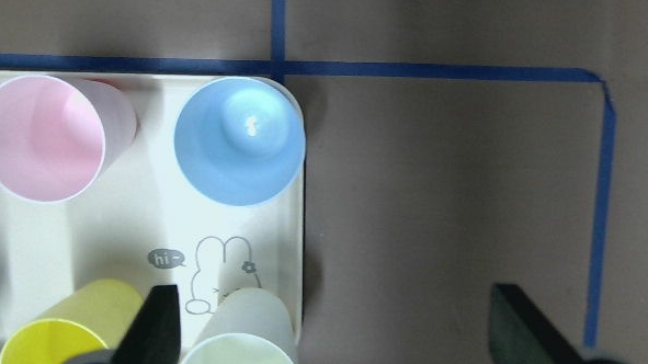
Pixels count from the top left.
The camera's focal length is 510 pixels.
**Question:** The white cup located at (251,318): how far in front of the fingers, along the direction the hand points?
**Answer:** 158 mm

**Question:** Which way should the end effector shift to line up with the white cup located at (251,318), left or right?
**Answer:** left

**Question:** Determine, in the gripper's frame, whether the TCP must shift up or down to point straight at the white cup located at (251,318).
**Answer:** down

